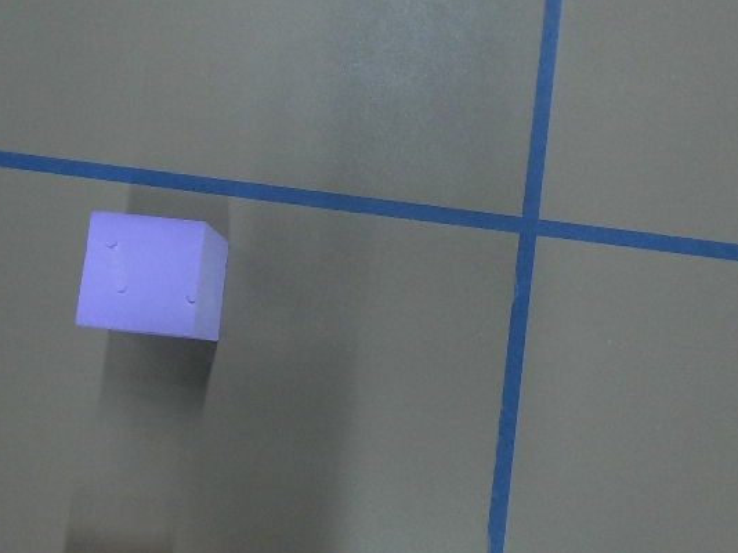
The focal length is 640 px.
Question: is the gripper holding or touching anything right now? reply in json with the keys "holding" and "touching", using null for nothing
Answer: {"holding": null, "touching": null}

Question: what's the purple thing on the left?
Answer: it's a block shaped like a cube.

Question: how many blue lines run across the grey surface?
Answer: there are two blue lines.

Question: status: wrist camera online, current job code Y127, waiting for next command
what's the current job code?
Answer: the current job code is Y127.

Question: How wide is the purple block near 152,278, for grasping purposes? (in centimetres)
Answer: Approx. 8 cm.

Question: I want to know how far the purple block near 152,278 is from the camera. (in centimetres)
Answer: Approx. 33 cm.

